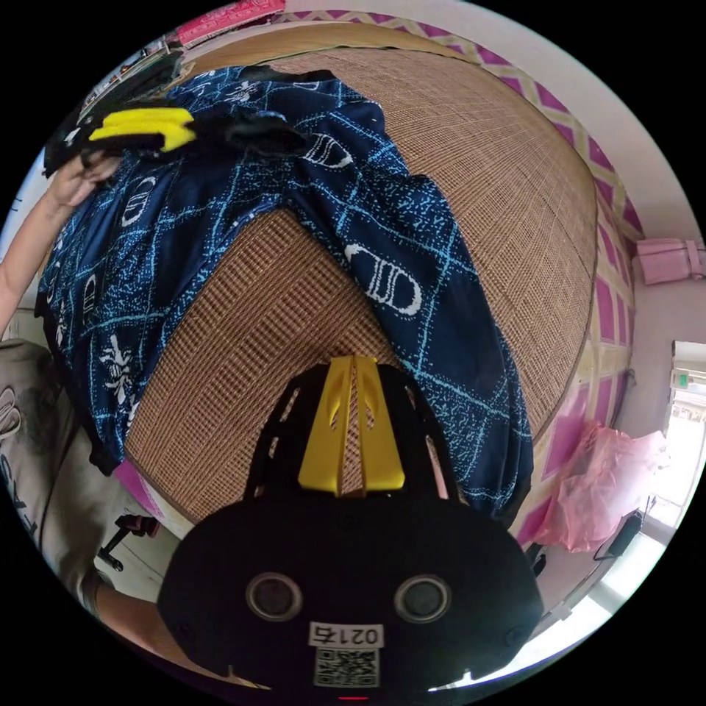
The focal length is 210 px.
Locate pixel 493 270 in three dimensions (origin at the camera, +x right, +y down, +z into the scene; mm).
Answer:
(206, -134, 255)

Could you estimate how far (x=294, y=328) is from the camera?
8.00 inches

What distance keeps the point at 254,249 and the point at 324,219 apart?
0.082 meters

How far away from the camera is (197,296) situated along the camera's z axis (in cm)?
18.2

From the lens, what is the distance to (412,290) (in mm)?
222

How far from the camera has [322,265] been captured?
0.204 meters

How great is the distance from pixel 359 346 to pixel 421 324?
7.5cm

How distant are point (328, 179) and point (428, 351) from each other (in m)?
0.229

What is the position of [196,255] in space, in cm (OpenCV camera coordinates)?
(-17.3, -11.3, 17.0)

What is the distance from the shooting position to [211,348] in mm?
189

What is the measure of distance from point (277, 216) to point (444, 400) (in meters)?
0.290

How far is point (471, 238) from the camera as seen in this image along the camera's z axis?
251mm

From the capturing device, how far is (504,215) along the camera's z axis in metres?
0.261

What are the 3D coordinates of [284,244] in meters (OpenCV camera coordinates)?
(-0.076, -0.122, 0.195)

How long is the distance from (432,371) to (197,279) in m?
0.282

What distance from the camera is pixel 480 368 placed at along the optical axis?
0.242 metres

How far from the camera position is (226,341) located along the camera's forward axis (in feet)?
0.629

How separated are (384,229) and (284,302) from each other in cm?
13.9
